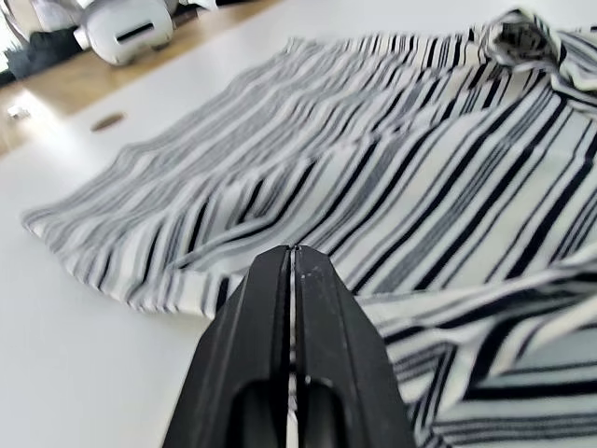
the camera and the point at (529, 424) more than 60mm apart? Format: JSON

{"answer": true}

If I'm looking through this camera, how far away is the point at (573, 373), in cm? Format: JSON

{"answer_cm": 7.8}

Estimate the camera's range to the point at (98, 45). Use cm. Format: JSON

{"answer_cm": 51.7}

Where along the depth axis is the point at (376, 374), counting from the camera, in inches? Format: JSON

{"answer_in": 2.1}

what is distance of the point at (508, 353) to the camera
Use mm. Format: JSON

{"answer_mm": 93}

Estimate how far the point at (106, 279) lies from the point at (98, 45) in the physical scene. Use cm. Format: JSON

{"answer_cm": 59.2}

